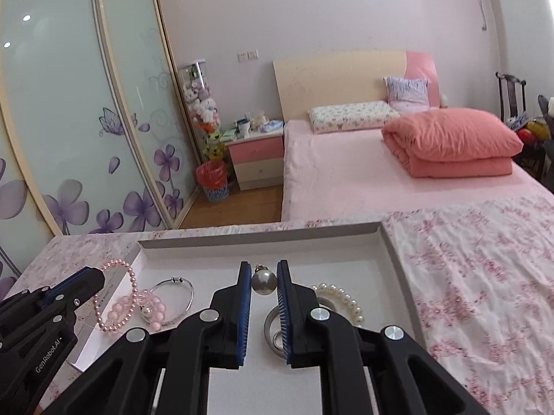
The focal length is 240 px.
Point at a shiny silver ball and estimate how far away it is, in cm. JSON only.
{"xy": [263, 279], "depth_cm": 11.7}
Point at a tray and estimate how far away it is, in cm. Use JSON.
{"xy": [269, 398], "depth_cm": 14.6}
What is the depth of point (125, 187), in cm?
128.8
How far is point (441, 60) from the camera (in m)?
1.477
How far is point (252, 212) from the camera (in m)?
1.760
